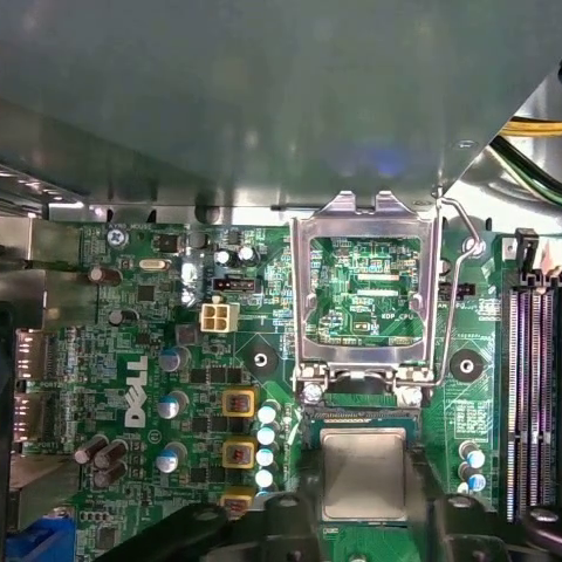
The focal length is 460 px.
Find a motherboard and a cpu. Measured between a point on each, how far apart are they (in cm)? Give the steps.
Motherboard: pixel (485, 409), depth: about 17.0 cm
Cpu: pixel (364, 474), depth: about 16.3 cm
Offset across the image: about 5.0 cm
Depth offset = 17.0 - 16.3 = 0.7 cm
Total distance = sqrt(offset across the image^2 + depth offset^2) = sqrt(5.0^2 + 0.7^2) = 5.0 cm
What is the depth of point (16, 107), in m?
0.092
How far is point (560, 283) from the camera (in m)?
0.160
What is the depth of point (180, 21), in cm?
6.2
